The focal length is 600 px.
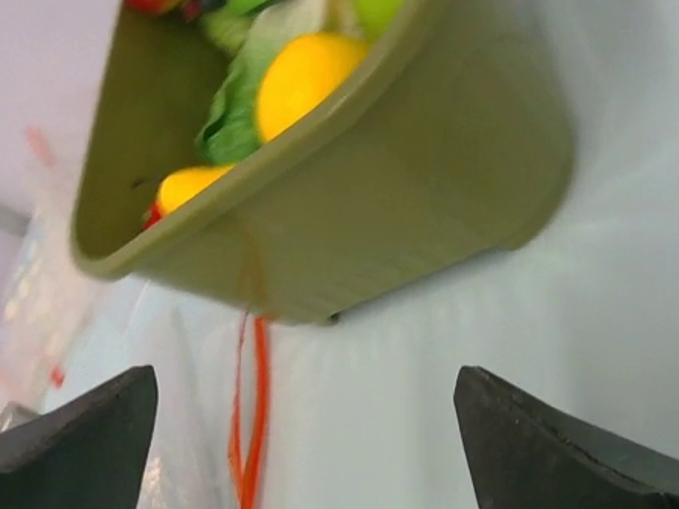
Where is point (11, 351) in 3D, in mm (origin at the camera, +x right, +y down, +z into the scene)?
(-438, 127, 763)

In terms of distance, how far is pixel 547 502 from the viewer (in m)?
0.101

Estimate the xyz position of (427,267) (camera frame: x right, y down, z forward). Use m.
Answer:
(0.051, 0.007, 0.349)

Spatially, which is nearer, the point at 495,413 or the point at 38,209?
the point at 495,413

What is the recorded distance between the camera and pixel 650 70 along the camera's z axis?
0.338 m

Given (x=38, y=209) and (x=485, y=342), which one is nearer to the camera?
(x=485, y=342)

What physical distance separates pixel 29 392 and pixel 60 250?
0.189m

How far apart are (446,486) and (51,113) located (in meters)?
0.689

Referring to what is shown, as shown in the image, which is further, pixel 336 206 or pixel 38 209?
pixel 38 209

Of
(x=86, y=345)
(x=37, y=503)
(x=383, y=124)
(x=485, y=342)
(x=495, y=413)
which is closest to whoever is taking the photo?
(x=37, y=503)

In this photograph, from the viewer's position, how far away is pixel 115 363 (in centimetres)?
62.0

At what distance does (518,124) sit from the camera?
286 mm

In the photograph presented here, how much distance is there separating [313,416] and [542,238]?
189 millimetres

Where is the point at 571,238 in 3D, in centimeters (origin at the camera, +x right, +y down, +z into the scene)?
(12.6, -0.9, 33.0)

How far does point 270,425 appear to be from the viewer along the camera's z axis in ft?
1.408

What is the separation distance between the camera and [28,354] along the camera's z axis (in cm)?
74.0

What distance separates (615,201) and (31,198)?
85.6 centimetres

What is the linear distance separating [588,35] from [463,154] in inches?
6.35

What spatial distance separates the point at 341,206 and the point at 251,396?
226mm

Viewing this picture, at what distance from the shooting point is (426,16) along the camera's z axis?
8.36 inches

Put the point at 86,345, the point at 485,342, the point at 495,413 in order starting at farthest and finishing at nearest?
the point at 86,345 → the point at 485,342 → the point at 495,413

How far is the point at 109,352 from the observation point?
63.7 cm

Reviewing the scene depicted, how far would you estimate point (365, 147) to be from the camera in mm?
250
